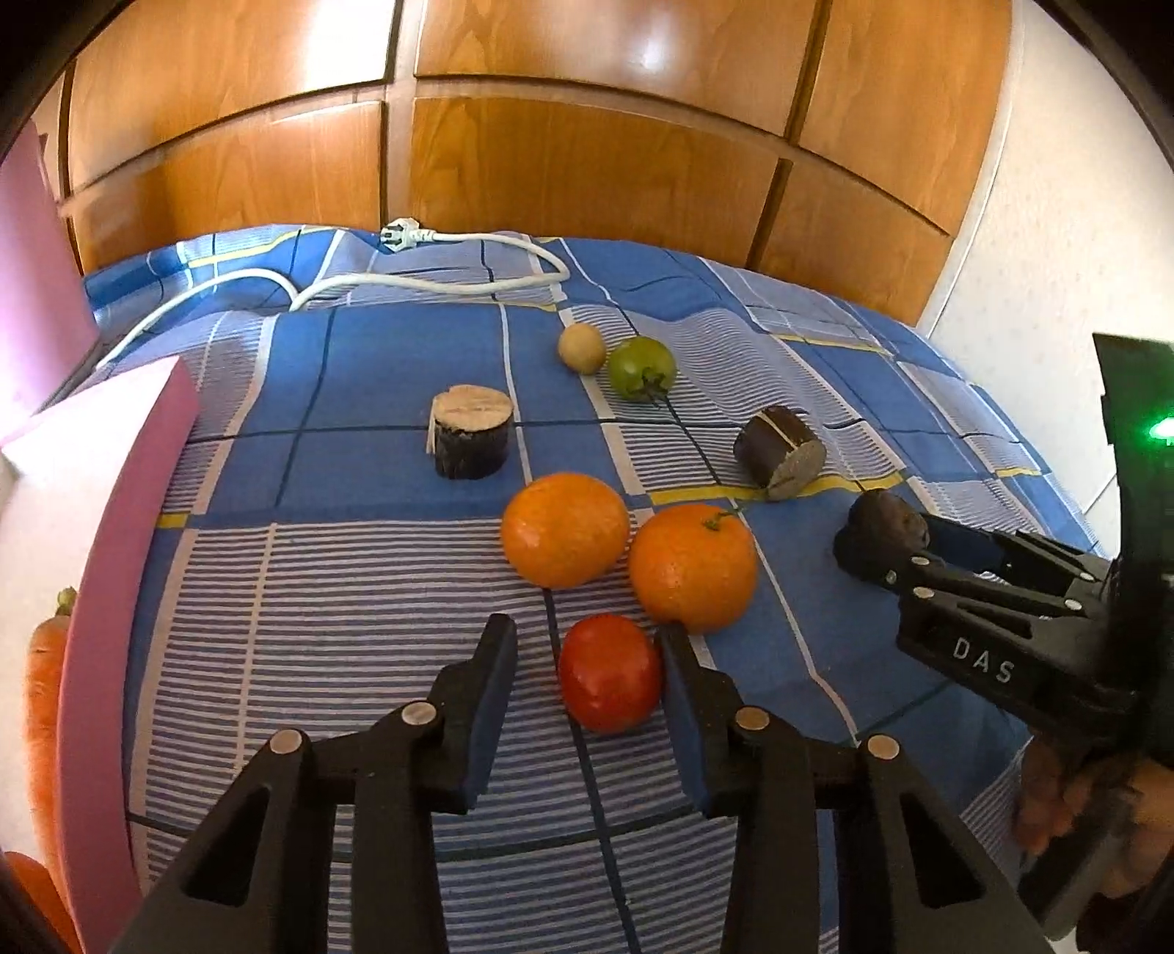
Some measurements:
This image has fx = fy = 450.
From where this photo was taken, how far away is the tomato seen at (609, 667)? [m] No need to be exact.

0.10

